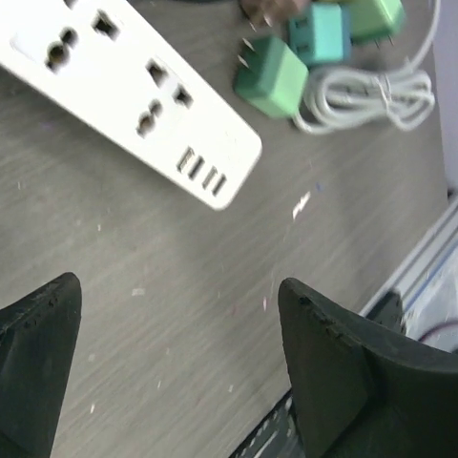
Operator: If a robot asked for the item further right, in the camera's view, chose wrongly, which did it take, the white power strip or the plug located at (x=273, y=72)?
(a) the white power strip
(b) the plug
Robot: (a)
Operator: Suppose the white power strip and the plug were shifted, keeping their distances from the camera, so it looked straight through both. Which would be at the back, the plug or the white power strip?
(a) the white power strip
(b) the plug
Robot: (b)
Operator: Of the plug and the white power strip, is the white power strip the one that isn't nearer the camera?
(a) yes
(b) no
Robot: (b)
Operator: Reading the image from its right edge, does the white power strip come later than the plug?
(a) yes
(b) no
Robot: (a)
